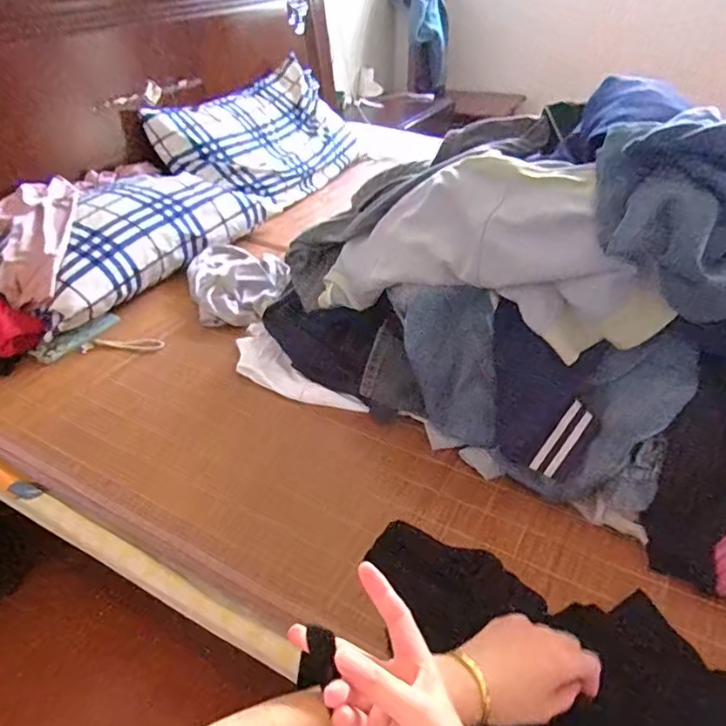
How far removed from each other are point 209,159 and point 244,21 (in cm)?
54.8

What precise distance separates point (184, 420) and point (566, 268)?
0.553 meters

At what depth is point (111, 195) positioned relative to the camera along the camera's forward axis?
111.0cm

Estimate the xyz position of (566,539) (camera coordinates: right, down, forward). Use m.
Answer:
(0.247, 0.217, 0.646)

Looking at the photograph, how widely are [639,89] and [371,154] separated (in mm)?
1115

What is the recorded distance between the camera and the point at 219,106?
4.936 ft

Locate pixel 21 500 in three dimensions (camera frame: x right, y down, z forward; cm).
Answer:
(-46.0, 18.6, 69.9)

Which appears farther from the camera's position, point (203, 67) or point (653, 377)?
point (203, 67)

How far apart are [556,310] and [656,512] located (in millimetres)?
260

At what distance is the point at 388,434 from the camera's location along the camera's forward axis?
2.625 ft

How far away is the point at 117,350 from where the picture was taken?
0.951 meters

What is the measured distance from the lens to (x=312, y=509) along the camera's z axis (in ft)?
2.160

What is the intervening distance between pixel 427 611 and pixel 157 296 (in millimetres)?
804

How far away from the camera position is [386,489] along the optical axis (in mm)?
700

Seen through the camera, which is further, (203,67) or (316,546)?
(203,67)

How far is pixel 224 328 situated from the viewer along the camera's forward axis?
3.315 ft

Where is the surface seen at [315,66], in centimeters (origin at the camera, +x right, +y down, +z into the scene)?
(-16.6, -100.3, 191.3)

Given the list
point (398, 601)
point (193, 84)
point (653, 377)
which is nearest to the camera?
point (398, 601)

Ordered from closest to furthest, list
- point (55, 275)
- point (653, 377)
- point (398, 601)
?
point (398, 601)
point (653, 377)
point (55, 275)

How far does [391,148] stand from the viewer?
5.887ft

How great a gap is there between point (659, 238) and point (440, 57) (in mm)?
2186

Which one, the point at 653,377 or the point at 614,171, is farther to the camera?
the point at 653,377

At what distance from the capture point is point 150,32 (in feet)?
4.682
